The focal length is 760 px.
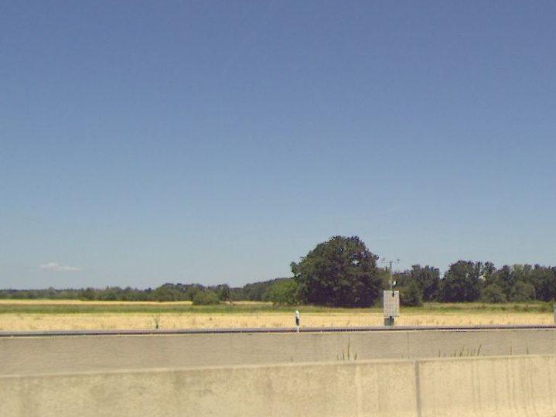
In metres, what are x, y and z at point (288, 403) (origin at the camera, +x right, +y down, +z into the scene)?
(0.09, 1.52, 6.16)

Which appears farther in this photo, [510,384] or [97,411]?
[510,384]

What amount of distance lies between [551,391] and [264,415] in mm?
3064

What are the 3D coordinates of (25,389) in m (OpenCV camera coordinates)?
(-1.70, 1.20, 5.45)

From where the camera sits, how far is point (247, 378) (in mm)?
6031

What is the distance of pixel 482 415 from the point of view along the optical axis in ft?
22.4

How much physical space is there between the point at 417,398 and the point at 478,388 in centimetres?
71

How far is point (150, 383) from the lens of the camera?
18.9ft

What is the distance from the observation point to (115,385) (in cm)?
567

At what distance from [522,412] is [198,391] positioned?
3.19 m

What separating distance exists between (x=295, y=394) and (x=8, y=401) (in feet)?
6.91

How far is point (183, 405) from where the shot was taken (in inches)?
229

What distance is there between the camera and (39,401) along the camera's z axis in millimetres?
5454

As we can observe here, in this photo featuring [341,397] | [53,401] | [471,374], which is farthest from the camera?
[471,374]

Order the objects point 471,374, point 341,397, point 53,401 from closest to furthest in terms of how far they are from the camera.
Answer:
point 53,401, point 341,397, point 471,374

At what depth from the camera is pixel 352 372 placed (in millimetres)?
6445

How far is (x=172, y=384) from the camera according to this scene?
19.2 feet

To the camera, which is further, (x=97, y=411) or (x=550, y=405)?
(x=550, y=405)

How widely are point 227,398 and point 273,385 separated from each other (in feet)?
1.23

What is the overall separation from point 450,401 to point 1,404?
3.69 m

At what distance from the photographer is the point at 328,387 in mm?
6292

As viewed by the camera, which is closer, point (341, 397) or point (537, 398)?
point (341, 397)

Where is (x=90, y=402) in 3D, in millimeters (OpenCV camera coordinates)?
(-1306, 1331, 5584)
